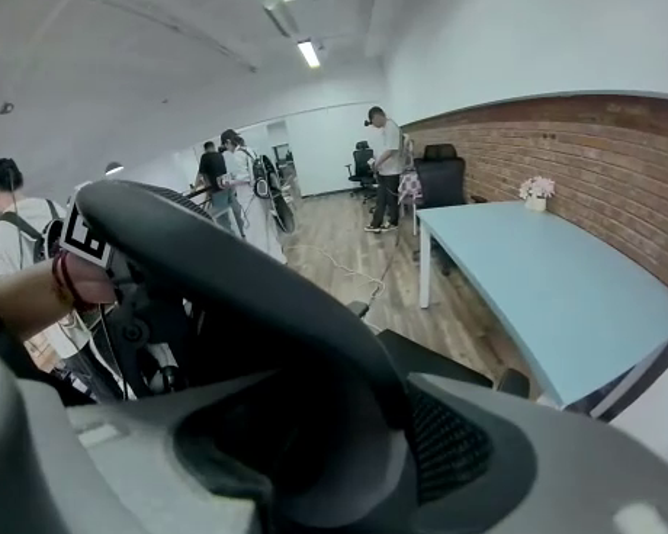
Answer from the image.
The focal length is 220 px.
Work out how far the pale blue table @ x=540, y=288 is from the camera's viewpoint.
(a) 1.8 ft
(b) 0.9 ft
a

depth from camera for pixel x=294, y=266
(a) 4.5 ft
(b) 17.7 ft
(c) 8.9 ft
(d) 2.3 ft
c

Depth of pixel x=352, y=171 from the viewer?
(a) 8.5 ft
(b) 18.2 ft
b

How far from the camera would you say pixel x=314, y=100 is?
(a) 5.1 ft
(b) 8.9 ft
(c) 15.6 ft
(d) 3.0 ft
c

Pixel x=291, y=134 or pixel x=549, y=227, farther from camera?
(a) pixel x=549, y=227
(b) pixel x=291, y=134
b

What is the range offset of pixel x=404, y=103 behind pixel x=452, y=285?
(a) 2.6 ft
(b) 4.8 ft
b

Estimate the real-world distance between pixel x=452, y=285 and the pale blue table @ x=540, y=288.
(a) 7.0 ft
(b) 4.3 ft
b

